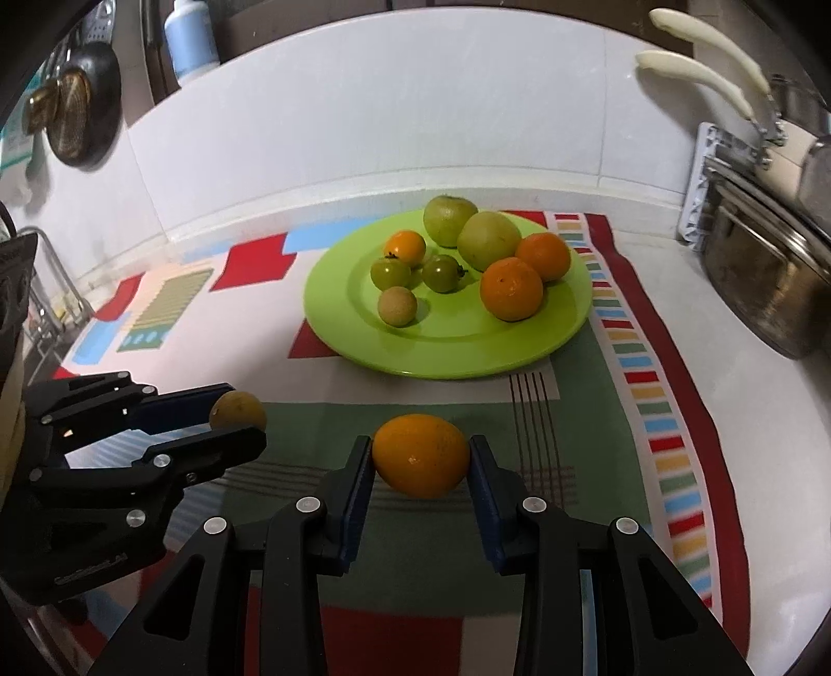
If only the left half of the picture were blacked out, would the brown fruit near <238, 411> be mostly blacked out too? -> yes
Project the centers of the orange fruit near <422, 455> and the brown fruit near <238, 411> onto the image's horizontal axis. Which end of the resulting interval, right or left, comes from the orange fruit near <422, 455>? -> right
